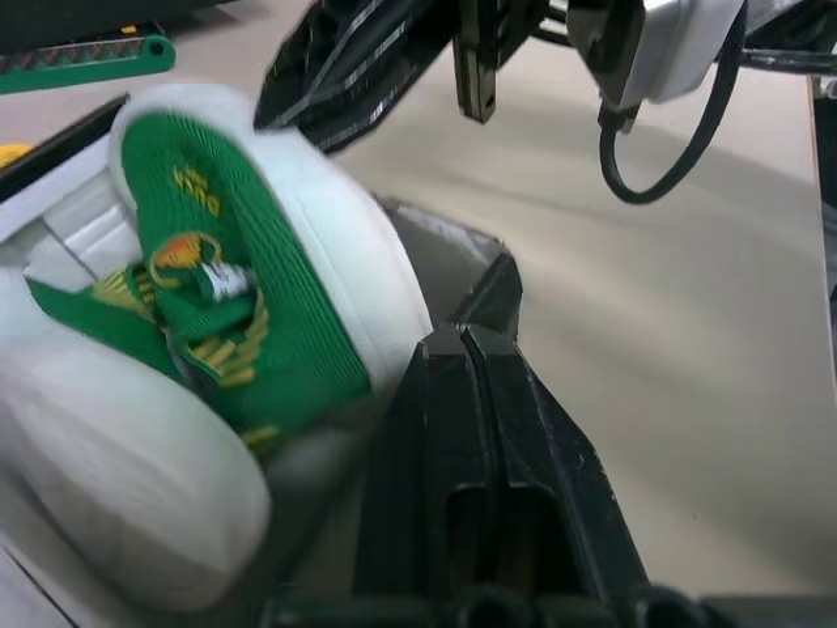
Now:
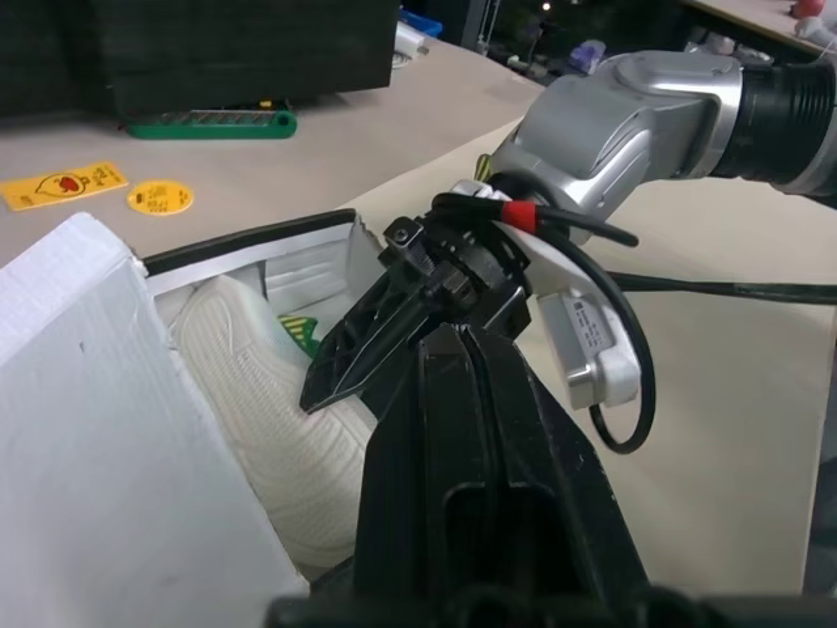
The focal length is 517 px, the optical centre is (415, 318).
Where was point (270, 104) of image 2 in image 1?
[134, 29]
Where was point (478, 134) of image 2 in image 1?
hidden
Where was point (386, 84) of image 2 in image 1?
out of view
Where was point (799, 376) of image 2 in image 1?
[792, 242]
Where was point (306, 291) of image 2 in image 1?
hidden
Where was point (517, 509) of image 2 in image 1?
on the gripper
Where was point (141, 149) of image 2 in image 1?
out of view
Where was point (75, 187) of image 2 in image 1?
out of view
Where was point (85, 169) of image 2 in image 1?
out of view
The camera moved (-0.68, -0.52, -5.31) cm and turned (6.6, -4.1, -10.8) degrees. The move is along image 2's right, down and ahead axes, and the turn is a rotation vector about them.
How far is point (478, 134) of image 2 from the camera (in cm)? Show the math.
Match in image 1: hidden, so can't triangulate
Estimated depth ≈ 54.9 cm
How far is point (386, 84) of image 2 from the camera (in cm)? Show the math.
Match in image 1: out of view, so can't triangulate
Estimated depth ≈ 52.5 cm
